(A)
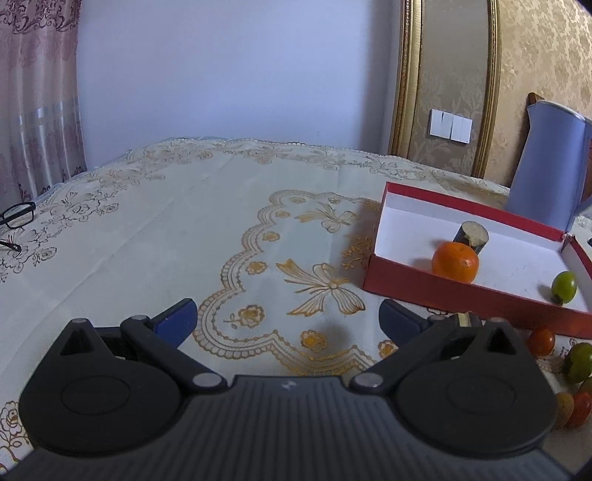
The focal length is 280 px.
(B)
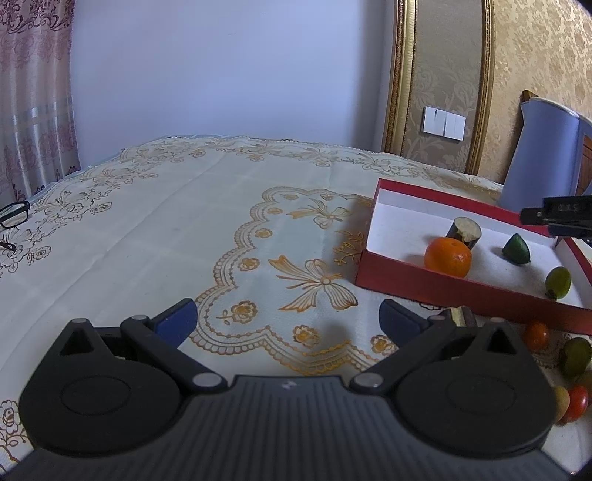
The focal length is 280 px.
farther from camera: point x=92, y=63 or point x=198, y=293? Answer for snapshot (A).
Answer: point x=92, y=63
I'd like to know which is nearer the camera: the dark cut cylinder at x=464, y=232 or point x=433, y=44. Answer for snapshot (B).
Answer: the dark cut cylinder at x=464, y=232
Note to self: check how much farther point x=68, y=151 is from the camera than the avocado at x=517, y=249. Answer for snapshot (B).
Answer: roughly 62.3 centimetres
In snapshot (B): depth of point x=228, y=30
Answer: roughly 72.4 centimetres
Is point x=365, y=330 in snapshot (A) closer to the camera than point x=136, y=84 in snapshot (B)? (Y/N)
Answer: Y
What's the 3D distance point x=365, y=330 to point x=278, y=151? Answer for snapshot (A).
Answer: roughly 47.2 centimetres
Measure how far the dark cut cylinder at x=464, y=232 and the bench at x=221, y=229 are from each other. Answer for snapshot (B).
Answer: roughly 24.9 centimetres
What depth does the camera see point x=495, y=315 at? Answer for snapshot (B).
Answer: roughly 17.4 centimetres
